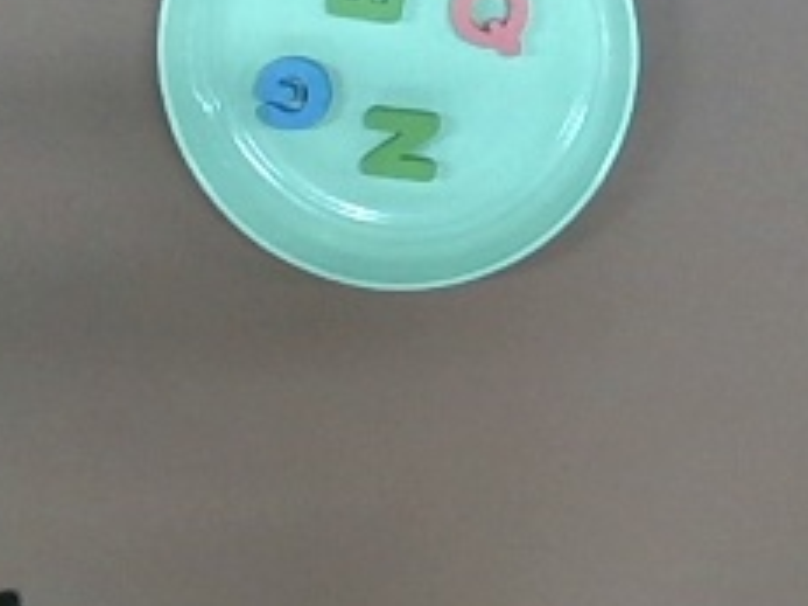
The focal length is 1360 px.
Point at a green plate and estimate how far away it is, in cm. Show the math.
Position in the image: (404, 243)
Opposite edges: (159, 50), (638, 50)
Span in pixels = 638 − 159 = 479 px
Real span ≈ 19.8 cm
Distance from the camera = focal length × real span / span in pixels = 1360 × 19.8 / 479 = 56.2 cm
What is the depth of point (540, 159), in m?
0.58
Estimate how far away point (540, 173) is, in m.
0.58
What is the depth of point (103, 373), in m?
0.61
